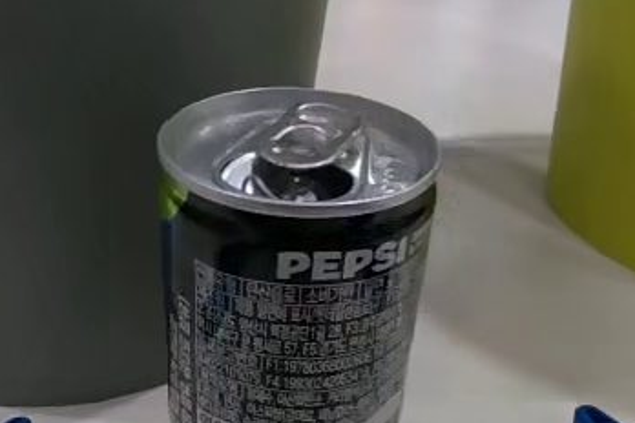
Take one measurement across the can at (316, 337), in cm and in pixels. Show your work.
Real size ≈ 4.7 cm
Endpoints: (168, 337), (411, 337)
Size in the image = 411 − 168 = 243 px
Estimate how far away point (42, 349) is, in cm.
19.7
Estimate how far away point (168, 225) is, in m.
0.127
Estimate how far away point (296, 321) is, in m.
0.122
